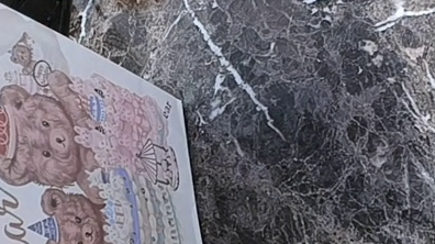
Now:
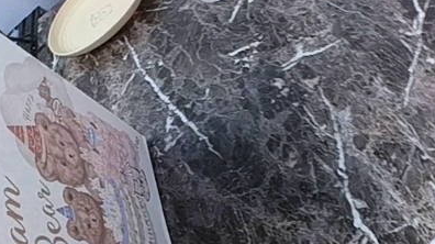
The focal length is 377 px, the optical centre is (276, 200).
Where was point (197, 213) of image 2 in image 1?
[243, 210]
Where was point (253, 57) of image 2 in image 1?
[336, 9]
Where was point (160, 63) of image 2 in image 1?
[215, 4]
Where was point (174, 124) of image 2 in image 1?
[224, 85]
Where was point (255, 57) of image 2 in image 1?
[339, 9]
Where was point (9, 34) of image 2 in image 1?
out of view
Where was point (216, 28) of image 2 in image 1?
out of view
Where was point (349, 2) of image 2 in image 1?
out of view
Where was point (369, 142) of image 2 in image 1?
out of view
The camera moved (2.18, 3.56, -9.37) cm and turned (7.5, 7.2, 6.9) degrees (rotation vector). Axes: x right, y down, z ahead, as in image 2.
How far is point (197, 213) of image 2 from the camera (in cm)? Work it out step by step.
Same point in image 1: (243, 210)
Lens distortion: small
With the camera's turn undone = (243, 210) rotated by (-7.5, -7.2, -6.9) degrees = (198, 267)
Parallax in y = 267 - 213 = 54 px
Pixels from centre = 267 - 200 = 67 px
Depth = (focal length · move down - pixels from centre · move ahead) / parallax = (377 · 3.56 - 67 · (-9.37)) / 54 = (1342.12 - (-627.79)) / 54 = 1969.91 / 54 = 36.5 cm
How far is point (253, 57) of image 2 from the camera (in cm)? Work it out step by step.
Same point in image 1: (336, 9)
Lens distortion: too large to triangulate
Depth by eye ≈ 40.3 cm
